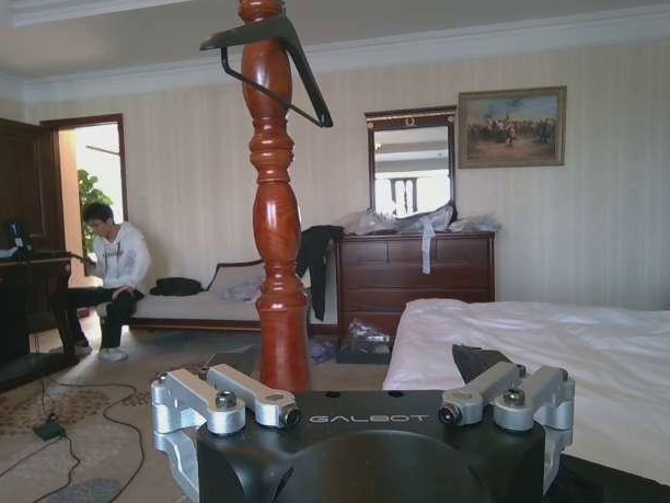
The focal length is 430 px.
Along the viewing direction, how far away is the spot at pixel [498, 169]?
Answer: 3.53 metres
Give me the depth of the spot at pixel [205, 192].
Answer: 4.04 metres
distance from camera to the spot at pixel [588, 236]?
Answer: 3.42 metres
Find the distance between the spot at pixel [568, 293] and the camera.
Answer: 3.47 metres
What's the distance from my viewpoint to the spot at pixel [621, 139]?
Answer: 3.34 metres
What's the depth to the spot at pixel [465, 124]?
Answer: 3.54 metres
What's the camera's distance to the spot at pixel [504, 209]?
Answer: 3.54 metres
